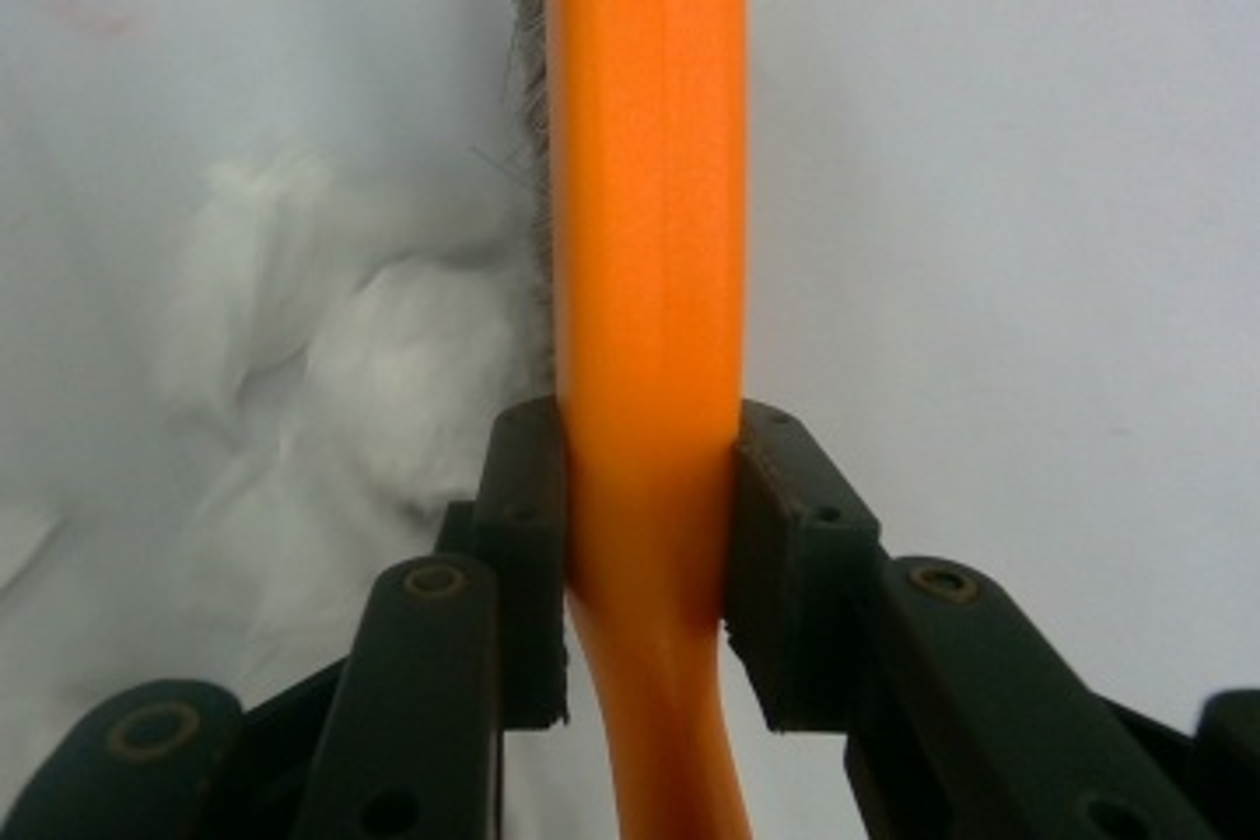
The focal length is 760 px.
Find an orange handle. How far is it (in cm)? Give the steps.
Location: (642, 57)
Opposite edges: (563, 420), (738, 419)
Size in the image = √((738 - 563)² + (420 - 419)²) = 175 px
Real size ≈ 2.1 cm
Distance from the camera = focal length · real size / size in the image = 760 · 2.1 / 175 = 9.1 cm
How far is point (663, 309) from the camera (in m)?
0.088
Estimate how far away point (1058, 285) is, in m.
0.187
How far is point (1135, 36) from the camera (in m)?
0.196
